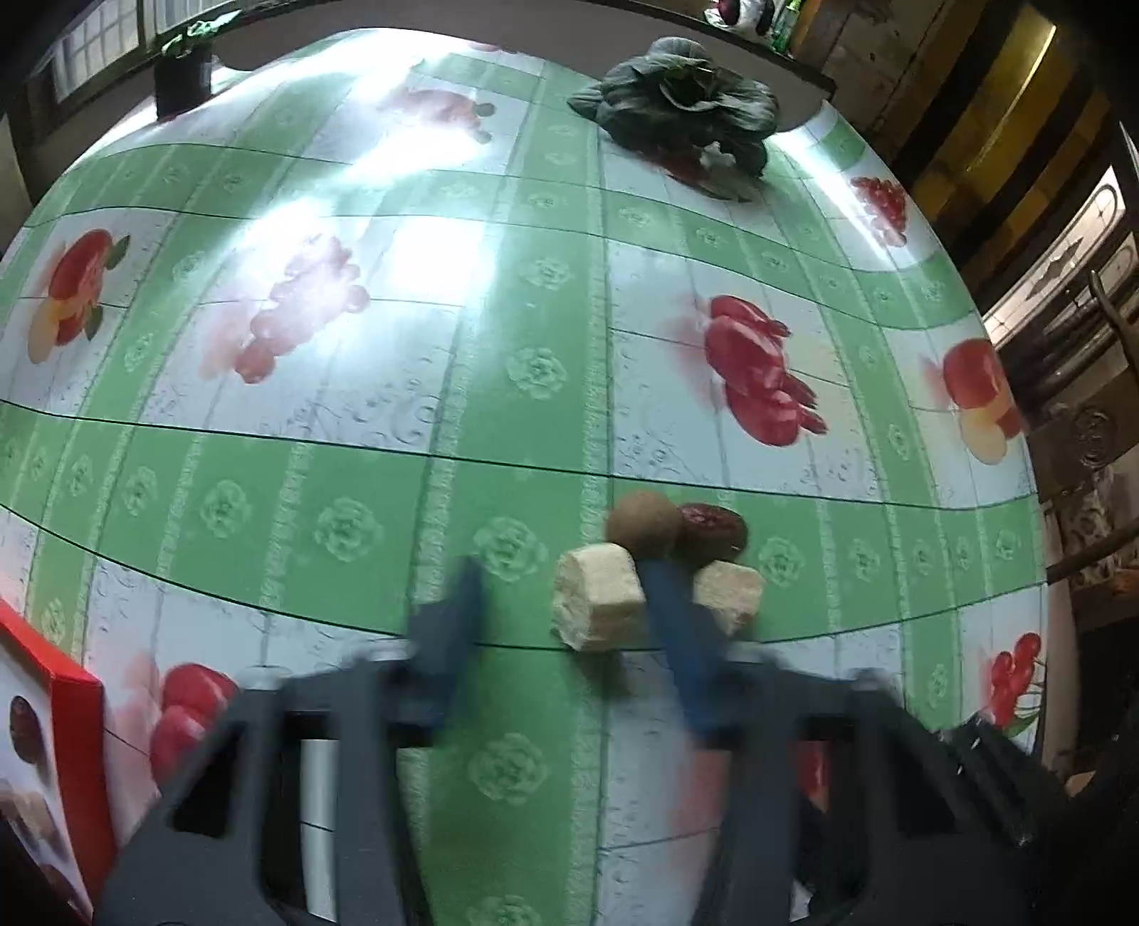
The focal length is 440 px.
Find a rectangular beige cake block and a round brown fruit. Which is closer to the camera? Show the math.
Rectangular beige cake block: pixel (599, 599), depth ≈ 10.3 cm
Round brown fruit: pixel (642, 522), depth ≈ 12.8 cm
Comparison: 10.3 < 12.8
Closer: rectangular beige cake block
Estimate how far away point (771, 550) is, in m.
0.154
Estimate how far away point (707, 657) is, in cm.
7.5
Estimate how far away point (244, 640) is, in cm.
10.4
